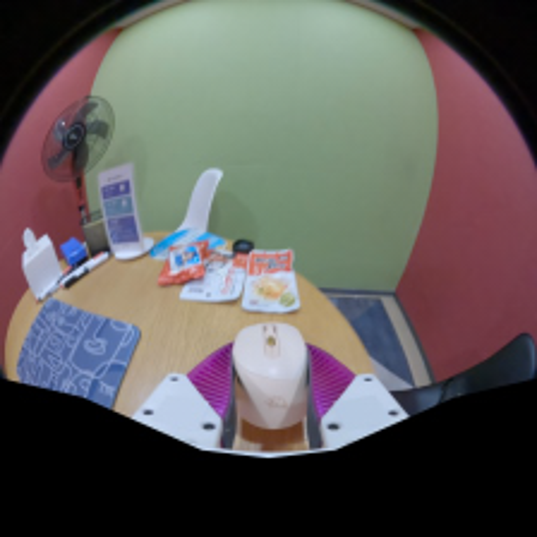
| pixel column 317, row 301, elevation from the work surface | 0 millimeters. |
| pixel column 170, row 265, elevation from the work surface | 24 millimeters. |
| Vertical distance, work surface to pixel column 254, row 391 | 94 millimeters. |
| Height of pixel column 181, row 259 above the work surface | 29 millimeters. |
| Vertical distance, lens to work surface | 221 millimeters. |
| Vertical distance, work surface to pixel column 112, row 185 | 165 millimeters. |
